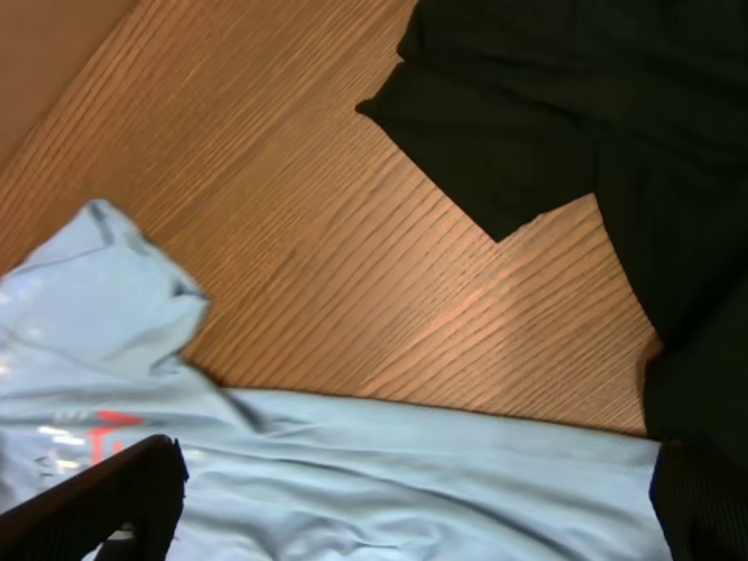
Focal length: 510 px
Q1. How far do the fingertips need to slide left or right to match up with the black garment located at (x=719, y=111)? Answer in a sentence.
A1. The TCP must translate sideways to align with the black garment located at (x=719, y=111), by 19.4 cm right.

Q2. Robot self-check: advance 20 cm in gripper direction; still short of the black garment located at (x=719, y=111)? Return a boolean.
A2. true

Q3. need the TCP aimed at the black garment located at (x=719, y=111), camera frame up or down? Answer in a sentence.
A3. To line up on the black garment located at (x=719, y=111), the camera view shows the gripper should go up.

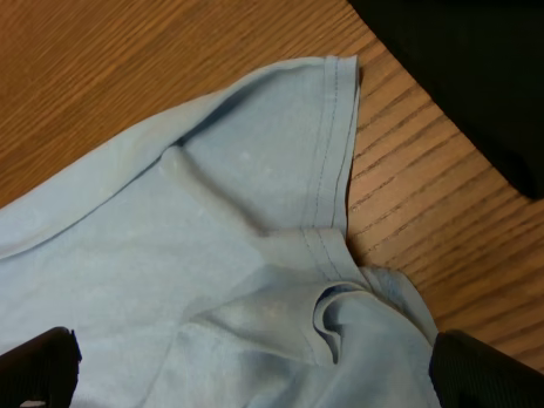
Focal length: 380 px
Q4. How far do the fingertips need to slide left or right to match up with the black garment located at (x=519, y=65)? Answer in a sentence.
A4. The TCP must translate sideways to align with the black garment located at (x=519, y=65), by 11.4 cm right.

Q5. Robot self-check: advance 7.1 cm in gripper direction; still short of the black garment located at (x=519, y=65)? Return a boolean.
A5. true

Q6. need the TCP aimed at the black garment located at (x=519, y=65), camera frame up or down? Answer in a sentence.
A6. To line up on the black garment located at (x=519, y=65), the camera view shows the gripper should go up.

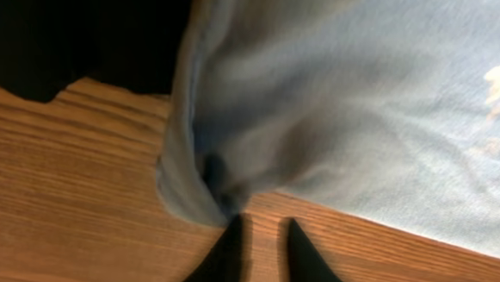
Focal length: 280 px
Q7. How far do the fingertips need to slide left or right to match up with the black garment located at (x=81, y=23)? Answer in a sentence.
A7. The TCP must translate sideways to align with the black garment located at (x=81, y=23), by 4.8 cm left.

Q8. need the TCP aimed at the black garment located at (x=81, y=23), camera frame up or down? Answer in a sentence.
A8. To line up on the black garment located at (x=81, y=23), the camera view shows the gripper should go up.

